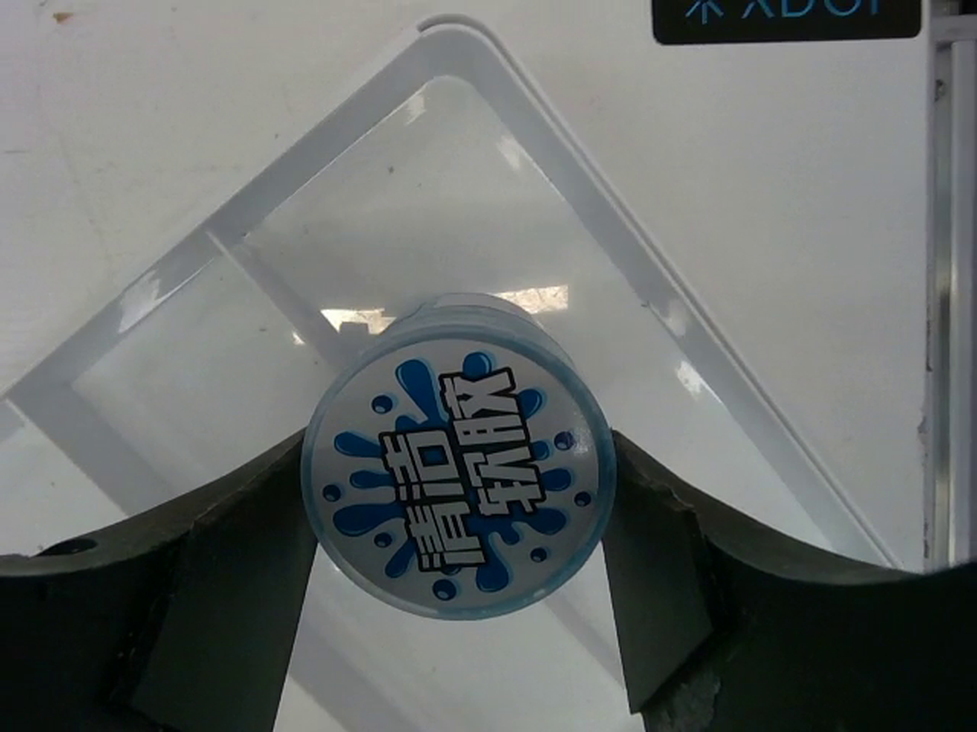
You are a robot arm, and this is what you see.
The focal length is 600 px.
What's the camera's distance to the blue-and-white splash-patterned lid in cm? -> Its depth is about 11.9 centimetres.
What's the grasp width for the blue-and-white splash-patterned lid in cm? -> Looks like 6.2 centimetres.
